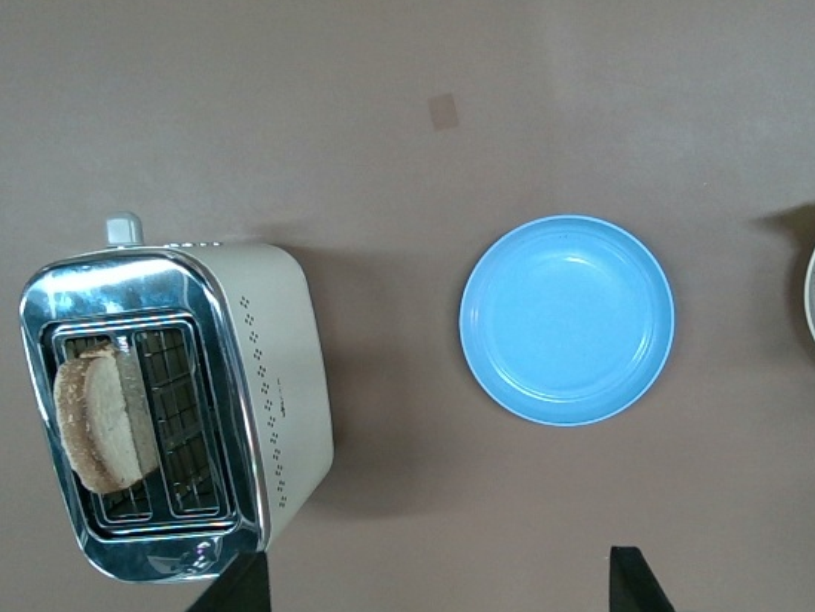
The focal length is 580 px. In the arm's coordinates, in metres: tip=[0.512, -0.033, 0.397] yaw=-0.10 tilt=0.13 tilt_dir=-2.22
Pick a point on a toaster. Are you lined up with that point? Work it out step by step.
Toaster: at (213, 320)
Where the gripper would land: (498, 323)
Offset right in the image ≈ -0.187 m
Offset up in the image ≈ 0.033 m
Image right, in the arm's axes = (cos(yaw), sin(yaw)) = (cos(-0.10), sin(-0.10)) = (0.995, -0.100)
Image up, in the arm's axes = (-sin(yaw), cos(yaw)) = (0.100, 0.995)
Move = offset right × image right + offset up × image up = -0.187 × (0.995, -0.100) + 0.033 × (0.100, 0.995) = (-0.183, 0.052) m
Target = tip + move = (0.512, -0.033) + (-0.183, 0.052) = (0.329, 0.019) m
Distance to move = √((-0.183)² + 0.052²) = 0.190 m
Lined up (within 0.02 m)? 0.190 ≥ 0.02, so no
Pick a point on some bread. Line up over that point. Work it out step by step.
Bread: at (107, 431)
Where the gripper would land: (498, 323)
Offset right in the image ≈ -0.252 m
Offset up in the image ≈ -0.036 m
Image right, in the arm's axes = (cos(yaw), sin(yaw)) = (cos(-0.10), sin(-0.10)) = (0.995, -0.100)
Image up, in the arm's axes = (-sin(yaw), cos(yaw)) = (0.100, 0.995)
Move = offset right × image right + offset up × image up = -0.252 × (0.995, -0.100) + (-0.036) × (0.100, 0.995) = (-0.254, -0.011) m
Target = tip + move = (0.512, -0.033) + (-0.254, -0.011) = (0.258, -0.044) m
Distance to move = √((-0.254)² + (-0.011)²) = 0.254 m
Already lined up (within 0.02 m)? 0.254 ≥ 0.02, so no
